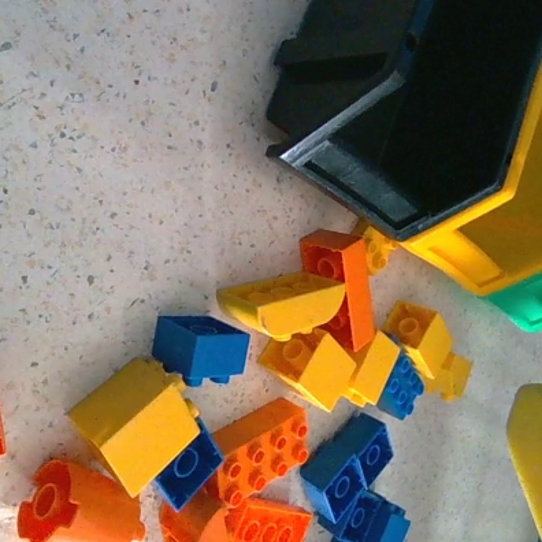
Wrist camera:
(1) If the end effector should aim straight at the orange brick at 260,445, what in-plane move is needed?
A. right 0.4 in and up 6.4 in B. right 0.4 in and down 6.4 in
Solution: B.
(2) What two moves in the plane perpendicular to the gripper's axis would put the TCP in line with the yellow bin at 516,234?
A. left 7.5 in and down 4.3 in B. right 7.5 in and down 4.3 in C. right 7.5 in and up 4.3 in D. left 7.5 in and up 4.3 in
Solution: B.
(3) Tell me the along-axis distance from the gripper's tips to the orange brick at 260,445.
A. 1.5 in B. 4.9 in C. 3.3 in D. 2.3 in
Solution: B.
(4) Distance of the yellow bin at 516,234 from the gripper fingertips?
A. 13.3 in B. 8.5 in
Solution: A.
